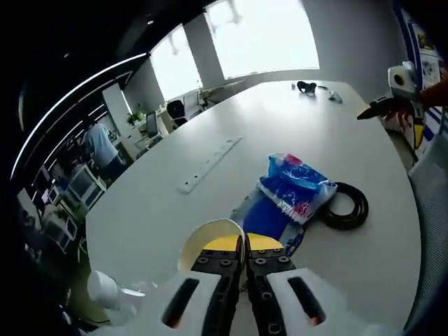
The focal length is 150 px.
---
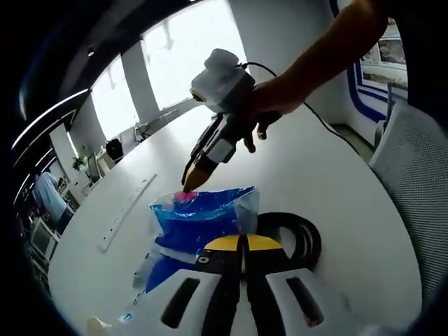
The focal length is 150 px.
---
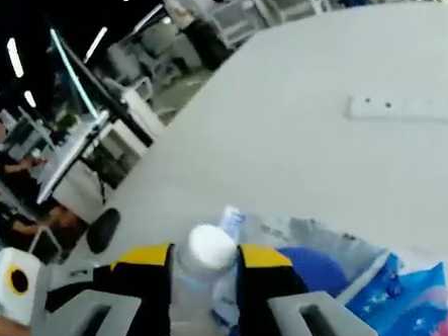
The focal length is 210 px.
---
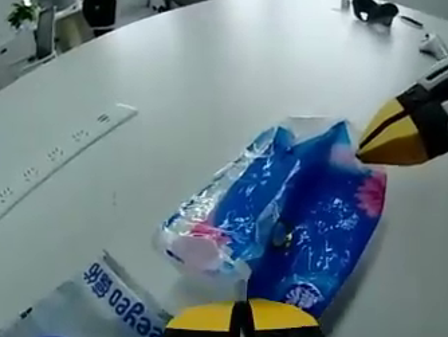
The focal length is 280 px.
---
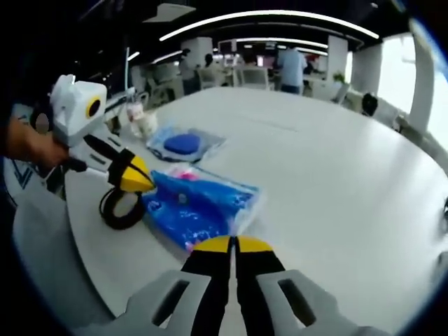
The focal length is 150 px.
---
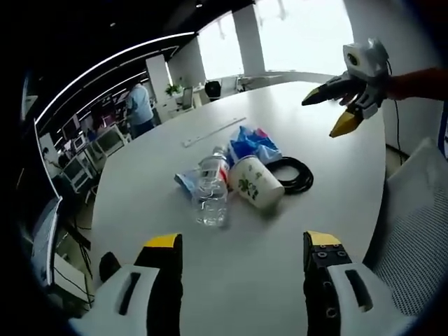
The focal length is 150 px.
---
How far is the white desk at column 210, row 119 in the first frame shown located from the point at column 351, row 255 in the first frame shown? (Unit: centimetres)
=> 90.6
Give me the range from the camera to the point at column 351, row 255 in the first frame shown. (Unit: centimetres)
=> 15.4
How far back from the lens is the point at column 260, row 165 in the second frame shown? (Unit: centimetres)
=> 32.1
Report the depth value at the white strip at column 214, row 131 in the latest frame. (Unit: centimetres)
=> 56.3
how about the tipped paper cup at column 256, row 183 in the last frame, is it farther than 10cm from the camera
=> yes
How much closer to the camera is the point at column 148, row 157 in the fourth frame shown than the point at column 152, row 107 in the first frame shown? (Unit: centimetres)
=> 374.0
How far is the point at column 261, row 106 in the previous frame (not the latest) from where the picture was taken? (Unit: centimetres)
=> 57.8
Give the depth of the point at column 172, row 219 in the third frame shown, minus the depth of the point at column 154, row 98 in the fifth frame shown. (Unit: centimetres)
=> -336.7
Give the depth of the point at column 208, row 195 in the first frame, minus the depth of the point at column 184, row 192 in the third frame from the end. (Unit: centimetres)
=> 10.5
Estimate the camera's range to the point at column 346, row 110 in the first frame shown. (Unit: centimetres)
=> 53.4
